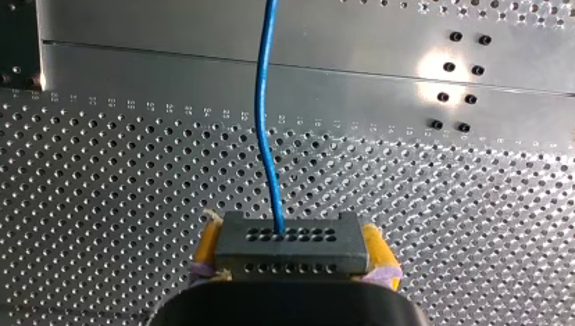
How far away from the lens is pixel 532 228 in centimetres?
49.4

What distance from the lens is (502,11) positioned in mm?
425

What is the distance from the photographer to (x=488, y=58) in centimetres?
43.8

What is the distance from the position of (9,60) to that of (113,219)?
198 mm

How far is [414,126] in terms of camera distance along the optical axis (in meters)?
0.458

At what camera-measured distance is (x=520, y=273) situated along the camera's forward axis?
51.1 cm

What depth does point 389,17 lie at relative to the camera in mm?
426

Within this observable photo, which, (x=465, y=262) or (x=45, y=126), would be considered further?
(x=465, y=262)

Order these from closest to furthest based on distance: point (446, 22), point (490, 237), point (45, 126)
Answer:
1. point (446, 22)
2. point (45, 126)
3. point (490, 237)

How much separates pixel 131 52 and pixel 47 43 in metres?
0.084

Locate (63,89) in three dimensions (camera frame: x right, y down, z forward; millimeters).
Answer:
(-236, -77, 444)

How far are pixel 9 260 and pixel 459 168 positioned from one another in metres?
0.539

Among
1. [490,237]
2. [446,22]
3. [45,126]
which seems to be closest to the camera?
[446,22]

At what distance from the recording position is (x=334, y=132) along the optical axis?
459 millimetres

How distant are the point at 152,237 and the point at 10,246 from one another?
169 mm

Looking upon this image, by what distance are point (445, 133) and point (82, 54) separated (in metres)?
0.392

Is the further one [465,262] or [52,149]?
[465,262]

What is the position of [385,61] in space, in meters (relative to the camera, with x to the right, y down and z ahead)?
(0.102, -0.105, 0.438)

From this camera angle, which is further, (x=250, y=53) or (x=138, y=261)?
(x=138, y=261)

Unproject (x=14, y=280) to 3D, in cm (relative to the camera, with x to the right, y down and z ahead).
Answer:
(-33.4, 14.4, 50.8)

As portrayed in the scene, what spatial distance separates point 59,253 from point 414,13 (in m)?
0.480

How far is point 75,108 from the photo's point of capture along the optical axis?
1.474 ft

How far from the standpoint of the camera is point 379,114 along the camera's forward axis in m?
0.454
